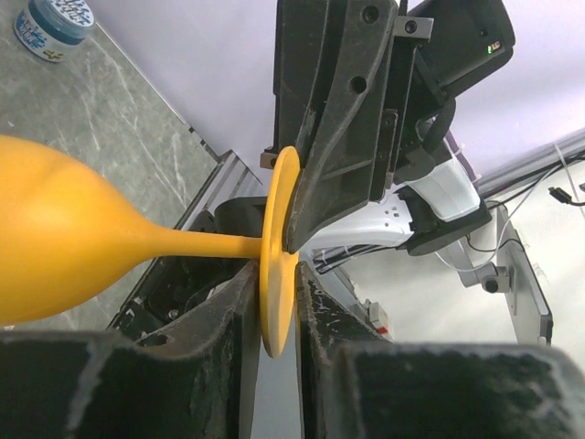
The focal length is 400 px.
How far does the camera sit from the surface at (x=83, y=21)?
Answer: 474 millimetres.
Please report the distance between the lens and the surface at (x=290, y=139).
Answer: 178 millimetres.
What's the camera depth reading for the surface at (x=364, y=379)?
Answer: 32 millimetres.
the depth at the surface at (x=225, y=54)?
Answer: 649 millimetres.
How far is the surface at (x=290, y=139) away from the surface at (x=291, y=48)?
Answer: 45 millimetres.
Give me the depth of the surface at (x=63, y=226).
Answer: 132 millimetres.
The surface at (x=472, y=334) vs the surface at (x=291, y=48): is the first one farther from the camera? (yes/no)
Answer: Yes.
